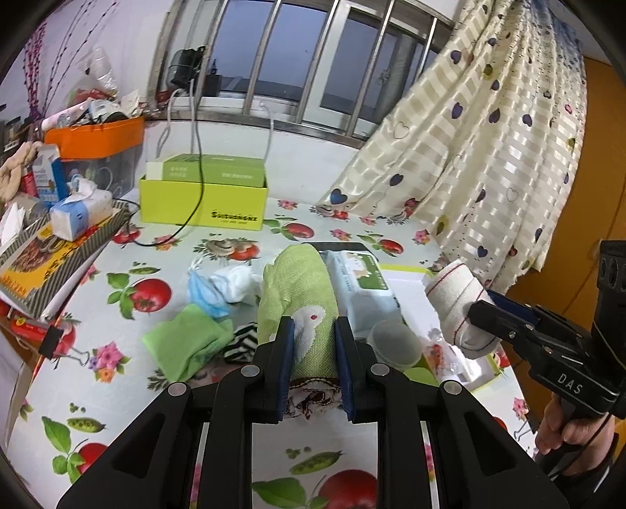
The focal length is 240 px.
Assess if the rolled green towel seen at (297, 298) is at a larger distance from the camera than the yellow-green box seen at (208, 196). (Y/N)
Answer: N
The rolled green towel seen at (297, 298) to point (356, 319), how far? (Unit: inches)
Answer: They're about 7.0 inches apart.
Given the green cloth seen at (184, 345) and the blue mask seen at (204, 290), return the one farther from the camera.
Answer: The blue mask lies farther out.
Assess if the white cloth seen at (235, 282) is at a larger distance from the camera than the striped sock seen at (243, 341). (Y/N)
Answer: Y
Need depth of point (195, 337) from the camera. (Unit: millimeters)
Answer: 249 millimeters, roughly.
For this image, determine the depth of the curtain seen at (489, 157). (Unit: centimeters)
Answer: The curtain seen at (489, 157) sits about 52.3 centimeters away.
